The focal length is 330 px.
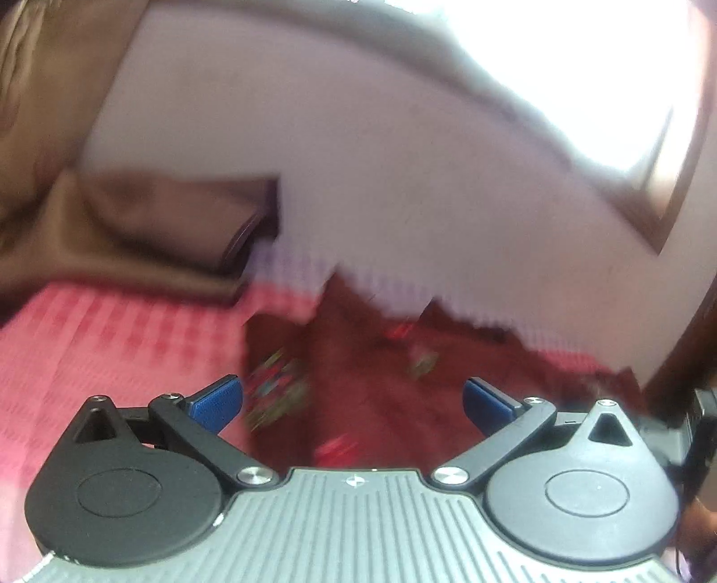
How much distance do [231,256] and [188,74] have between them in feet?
0.86

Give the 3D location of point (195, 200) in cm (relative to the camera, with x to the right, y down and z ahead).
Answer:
(-18.8, -11.8, 34.9)

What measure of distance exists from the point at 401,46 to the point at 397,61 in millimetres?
24

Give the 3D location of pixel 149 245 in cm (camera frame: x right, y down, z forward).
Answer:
(-22.7, -6.1, 31.5)

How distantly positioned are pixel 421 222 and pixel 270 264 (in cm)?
21.6

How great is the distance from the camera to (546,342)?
58.6 centimetres

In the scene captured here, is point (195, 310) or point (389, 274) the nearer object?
point (195, 310)

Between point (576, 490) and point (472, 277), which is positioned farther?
point (472, 277)

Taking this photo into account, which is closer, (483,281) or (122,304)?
(122,304)

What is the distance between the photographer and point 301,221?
44.1 cm

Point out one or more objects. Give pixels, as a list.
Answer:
- maroon quilted jacket (359, 381)

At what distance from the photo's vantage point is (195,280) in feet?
1.03

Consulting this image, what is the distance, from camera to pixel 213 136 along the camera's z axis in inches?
14.53

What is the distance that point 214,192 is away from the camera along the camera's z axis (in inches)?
14.83

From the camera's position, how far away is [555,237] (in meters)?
0.48

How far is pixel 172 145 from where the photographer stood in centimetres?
36.6

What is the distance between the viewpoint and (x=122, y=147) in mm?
352

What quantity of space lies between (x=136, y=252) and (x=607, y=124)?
79.4 cm
